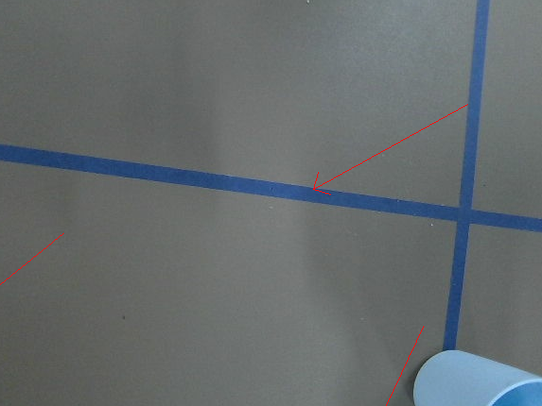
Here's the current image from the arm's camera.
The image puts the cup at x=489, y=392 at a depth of 23.9 centimetres.
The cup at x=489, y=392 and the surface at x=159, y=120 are 25.3 centimetres apart.
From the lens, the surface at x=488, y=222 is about 31.7 centimetres away.
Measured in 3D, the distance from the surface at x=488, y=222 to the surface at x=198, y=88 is 22.6 centimetres.
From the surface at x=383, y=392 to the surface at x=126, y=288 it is 19.0 centimetres.
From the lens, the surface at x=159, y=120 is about 28.4 centimetres away.
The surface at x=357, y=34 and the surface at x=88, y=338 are 26.8 centimetres apart.
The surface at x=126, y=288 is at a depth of 28.0 centimetres.
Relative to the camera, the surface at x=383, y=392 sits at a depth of 30.6 centimetres.
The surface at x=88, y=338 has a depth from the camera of 27.7 centimetres.
